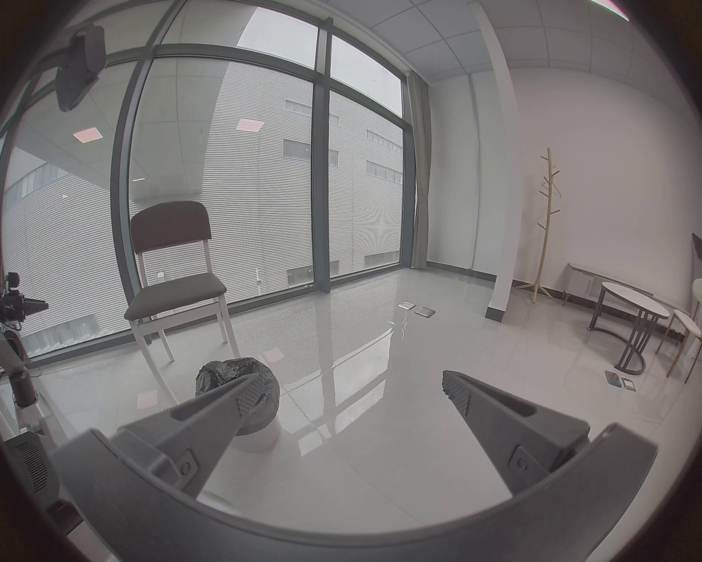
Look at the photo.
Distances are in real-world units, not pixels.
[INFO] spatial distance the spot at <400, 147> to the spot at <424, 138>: 0.36 m
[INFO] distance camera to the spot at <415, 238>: 2.58 m
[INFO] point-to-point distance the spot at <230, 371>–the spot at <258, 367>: 0.09 m
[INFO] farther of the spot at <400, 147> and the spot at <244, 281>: the spot at <400, 147>
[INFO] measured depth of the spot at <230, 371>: 0.47 m
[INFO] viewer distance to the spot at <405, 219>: 2.59 m
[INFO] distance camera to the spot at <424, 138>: 2.11 m
